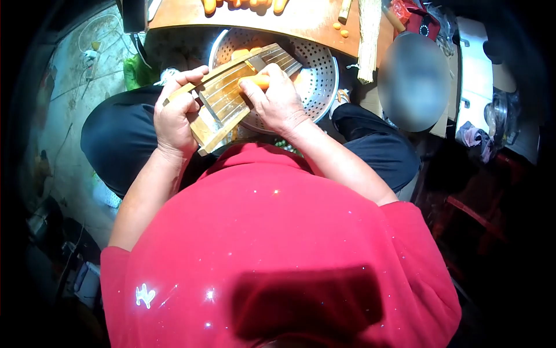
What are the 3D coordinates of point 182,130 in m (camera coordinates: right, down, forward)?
(-0.121, -0.046, 0.194)

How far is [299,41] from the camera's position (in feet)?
1.454

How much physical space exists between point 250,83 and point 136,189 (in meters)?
0.235

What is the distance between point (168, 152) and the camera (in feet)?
0.662

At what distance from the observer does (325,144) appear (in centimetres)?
27.1

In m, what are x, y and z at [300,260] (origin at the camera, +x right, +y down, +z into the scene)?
(0.017, 0.077, 0.133)

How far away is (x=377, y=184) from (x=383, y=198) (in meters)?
0.025

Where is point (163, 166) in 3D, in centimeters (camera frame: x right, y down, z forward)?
(-15.5, -0.1, 20.0)

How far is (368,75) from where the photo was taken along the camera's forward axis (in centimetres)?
39.5

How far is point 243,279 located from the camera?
4.73 inches

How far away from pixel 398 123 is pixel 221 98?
0.778m

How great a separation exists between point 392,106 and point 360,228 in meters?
0.784

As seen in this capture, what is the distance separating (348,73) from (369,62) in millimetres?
268

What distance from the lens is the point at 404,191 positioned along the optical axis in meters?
1.144

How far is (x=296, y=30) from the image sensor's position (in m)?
0.344

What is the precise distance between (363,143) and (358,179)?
0.150m

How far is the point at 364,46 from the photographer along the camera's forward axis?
362 millimetres

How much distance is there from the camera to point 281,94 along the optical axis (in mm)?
250
